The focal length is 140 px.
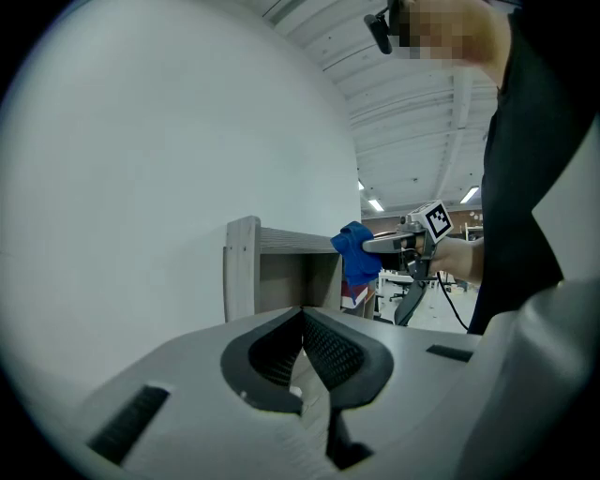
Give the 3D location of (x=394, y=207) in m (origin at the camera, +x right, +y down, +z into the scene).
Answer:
(3.583, -1.177, 4.800)

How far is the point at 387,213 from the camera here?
5197 millimetres

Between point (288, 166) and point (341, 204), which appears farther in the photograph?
point (341, 204)

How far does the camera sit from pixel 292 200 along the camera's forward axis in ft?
1.611

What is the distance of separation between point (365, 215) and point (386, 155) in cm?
381.7

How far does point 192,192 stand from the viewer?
10.08 inches

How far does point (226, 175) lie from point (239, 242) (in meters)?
0.188

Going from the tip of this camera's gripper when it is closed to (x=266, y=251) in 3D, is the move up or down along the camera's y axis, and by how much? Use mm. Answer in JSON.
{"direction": "up", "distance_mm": 30}

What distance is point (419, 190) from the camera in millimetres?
3283

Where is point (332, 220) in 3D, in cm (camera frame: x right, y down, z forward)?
(16.1, -8.9, 70.8)

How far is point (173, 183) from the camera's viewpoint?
22.4 cm

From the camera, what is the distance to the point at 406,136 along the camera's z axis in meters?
1.587

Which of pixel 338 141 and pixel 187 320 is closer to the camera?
pixel 187 320

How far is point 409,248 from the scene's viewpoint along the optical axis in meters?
0.248

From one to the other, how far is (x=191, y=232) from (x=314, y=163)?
57.2 cm

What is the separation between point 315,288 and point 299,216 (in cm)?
27.5

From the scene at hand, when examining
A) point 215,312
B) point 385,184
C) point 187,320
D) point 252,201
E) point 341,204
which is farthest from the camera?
point 385,184

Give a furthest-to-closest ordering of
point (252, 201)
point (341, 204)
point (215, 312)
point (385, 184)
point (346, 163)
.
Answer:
point (385, 184), point (346, 163), point (341, 204), point (252, 201), point (215, 312)

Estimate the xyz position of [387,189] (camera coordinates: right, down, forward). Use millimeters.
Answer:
(2470, -1380, 3548)

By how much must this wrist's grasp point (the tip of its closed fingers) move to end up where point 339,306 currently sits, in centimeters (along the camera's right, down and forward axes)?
(12.5, 17.8, 33.5)

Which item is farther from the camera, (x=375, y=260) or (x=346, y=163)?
(x=346, y=163)

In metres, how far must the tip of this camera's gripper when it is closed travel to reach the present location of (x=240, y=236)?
0.198

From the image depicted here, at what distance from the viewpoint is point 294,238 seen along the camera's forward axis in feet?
1.537

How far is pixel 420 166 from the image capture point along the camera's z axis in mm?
2255

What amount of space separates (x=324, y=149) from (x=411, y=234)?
0.675m

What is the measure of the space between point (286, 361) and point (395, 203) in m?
5.691

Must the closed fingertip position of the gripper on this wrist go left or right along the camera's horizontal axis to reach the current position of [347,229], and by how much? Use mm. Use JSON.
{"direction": "right", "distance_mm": 94}
